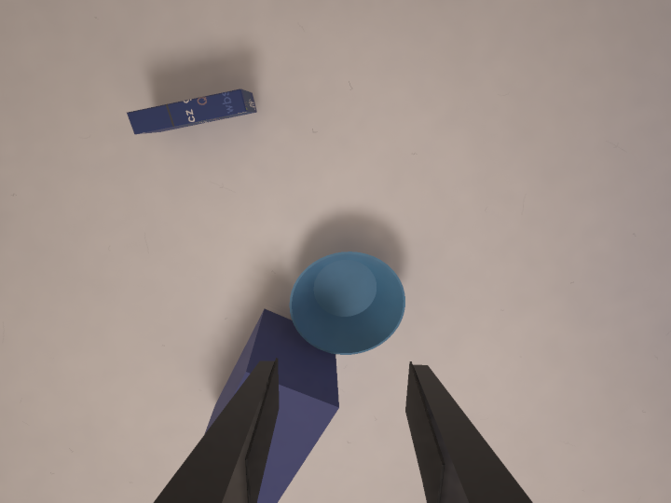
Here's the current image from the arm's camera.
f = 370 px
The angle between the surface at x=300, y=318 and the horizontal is 63°.
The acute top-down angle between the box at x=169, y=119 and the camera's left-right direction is 11°.
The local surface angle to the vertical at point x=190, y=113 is 90°.
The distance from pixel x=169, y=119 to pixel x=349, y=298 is 21.1 cm.
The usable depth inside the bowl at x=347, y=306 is 3.3 cm.
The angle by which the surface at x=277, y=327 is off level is 90°.
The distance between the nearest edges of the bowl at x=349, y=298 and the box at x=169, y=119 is 12.2 cm.
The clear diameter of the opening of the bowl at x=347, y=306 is 9.6 cm.
